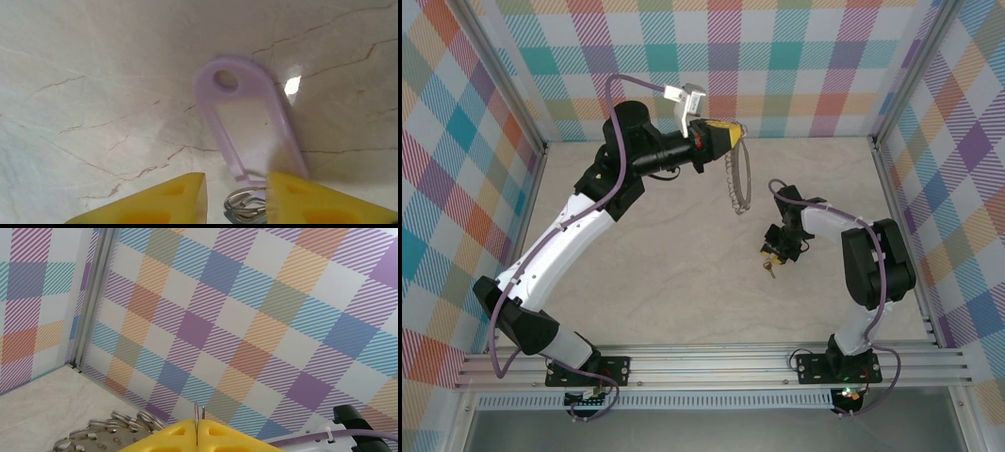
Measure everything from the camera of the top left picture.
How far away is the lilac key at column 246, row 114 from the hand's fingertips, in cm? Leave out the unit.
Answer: 2.3
